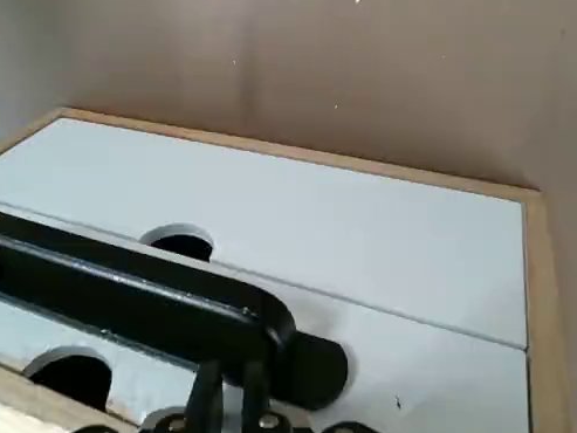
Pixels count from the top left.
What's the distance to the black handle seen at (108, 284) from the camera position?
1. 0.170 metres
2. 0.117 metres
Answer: 1. 0.170 metres
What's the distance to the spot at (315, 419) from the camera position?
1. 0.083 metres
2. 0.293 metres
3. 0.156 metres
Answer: 3. 0.156 metres
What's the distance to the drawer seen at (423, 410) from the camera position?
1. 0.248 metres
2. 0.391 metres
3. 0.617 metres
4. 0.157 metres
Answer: 4. 0.157 metres
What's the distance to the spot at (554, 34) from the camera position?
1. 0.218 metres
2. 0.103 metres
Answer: 1. 0.218 metres
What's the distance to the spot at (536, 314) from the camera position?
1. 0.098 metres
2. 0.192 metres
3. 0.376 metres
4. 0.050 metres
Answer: 2. 0.192 metres
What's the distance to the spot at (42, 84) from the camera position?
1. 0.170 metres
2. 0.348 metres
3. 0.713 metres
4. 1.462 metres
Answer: 2. 0.348 metres
